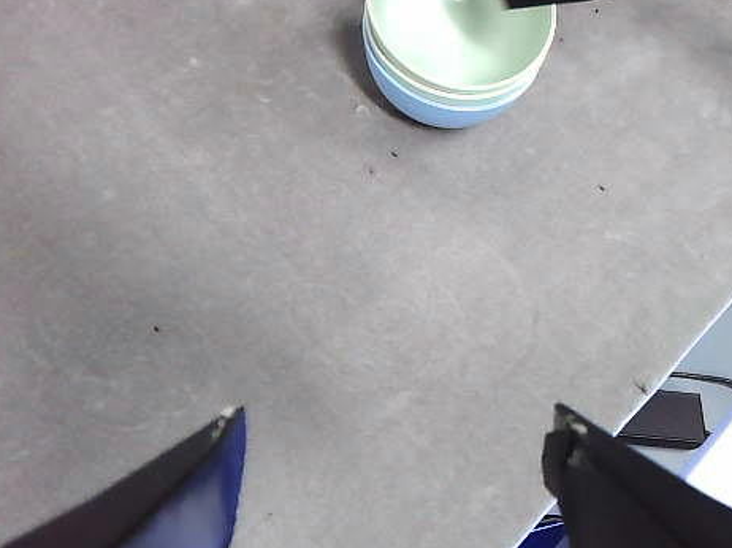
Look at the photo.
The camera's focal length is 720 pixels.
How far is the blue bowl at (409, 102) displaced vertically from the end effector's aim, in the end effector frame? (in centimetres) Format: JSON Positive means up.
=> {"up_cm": 1.3}
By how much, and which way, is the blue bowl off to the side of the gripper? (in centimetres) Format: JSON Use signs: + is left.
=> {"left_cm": -0.8}
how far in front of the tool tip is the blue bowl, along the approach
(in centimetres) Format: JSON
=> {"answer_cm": 43.1}
